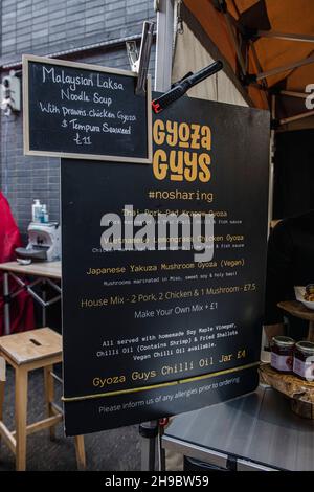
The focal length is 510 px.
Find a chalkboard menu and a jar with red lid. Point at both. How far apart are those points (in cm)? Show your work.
Chalkboard menu: pixel (167, 289), depth ≈ 124.0 cm
Jar with red lid: pixel (283, 354), depth ≈ 131.5 cm
Gap in the image plane ≈ 34.5 cm
Depth gap = 131.5 - 124.0 = 7.5 cm
Distance = √(gap in the image plane² + depth gap²) = √(34.5² + 7.5²) = 35.3 cm
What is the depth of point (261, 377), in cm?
134.9
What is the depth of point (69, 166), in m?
1.13
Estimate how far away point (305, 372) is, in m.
1.26
